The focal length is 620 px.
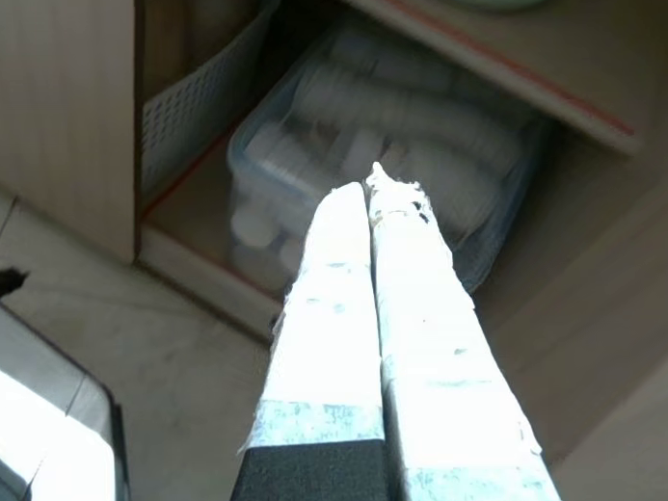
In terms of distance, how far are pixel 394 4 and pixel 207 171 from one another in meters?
0.436

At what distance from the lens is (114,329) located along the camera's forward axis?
2.693ft

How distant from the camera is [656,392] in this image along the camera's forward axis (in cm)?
29.2

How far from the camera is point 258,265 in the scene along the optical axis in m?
0.782

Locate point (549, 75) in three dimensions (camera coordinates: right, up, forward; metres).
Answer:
(0.177, 0.144, 0.511)

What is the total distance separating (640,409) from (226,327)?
63.6 cm

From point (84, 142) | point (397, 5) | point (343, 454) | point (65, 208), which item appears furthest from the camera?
point (65, 208)

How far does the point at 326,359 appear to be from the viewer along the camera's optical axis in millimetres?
89

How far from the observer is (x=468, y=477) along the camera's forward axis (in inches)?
2.87

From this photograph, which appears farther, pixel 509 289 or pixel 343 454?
pixel 509 289

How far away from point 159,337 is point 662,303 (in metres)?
0.654

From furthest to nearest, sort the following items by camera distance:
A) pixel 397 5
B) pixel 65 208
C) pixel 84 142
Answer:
pixel 65 208 → pixel 84 142 → pixel 397 5

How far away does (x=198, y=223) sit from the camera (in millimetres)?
820

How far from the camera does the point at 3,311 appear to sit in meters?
0.547

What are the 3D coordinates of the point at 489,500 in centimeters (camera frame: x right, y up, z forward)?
(1.7, -2.8, 7.0)

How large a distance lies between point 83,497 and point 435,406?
48.1cm

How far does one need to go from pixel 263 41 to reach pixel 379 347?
3.033 ft

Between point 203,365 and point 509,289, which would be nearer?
point 509,289

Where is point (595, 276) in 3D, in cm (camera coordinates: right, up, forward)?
(17.5, -1.7, 42.2)

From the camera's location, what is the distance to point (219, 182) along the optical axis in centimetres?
86.9

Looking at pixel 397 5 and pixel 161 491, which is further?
pixel 161 491

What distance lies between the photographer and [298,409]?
0.081 meters

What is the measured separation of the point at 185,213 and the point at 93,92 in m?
0.268
